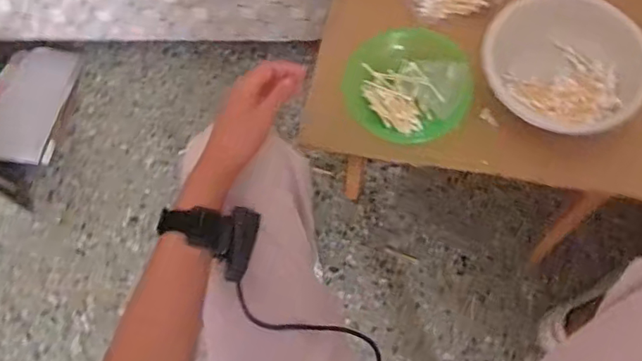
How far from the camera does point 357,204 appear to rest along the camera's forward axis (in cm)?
117.8

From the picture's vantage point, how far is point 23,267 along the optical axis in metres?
1.122

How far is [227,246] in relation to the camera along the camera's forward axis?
1.743 feet

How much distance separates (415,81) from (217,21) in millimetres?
659

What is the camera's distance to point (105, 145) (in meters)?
1.266

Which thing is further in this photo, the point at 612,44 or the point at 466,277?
the point at 466,277

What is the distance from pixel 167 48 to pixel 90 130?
10.97 inches

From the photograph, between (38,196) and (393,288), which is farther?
(38,196)

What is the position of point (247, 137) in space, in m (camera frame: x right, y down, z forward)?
(-0.076, -0.044, 0.564)

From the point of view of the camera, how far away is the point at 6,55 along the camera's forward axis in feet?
4.446

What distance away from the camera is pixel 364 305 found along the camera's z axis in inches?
42.34

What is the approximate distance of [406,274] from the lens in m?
1.089

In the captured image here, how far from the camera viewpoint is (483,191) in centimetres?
113.3

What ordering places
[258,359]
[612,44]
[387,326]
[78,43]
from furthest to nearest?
1. [78,43]
2. [387,326]
3. [612,44]
4. [258,359]

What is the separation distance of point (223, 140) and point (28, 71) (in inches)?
39.86

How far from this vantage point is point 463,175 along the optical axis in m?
1.146

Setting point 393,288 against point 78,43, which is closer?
point 393,288

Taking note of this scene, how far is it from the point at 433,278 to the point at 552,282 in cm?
22.8

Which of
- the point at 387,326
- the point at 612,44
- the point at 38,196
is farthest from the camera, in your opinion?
the point at 38,196

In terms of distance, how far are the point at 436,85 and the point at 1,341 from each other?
95.7 centimetres

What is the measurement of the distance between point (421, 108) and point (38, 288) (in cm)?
85.5

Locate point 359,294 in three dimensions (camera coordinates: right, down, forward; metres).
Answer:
(0.077, 0.227, 1.085)

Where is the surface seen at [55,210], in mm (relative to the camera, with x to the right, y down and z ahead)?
(-574, 64, 1186)
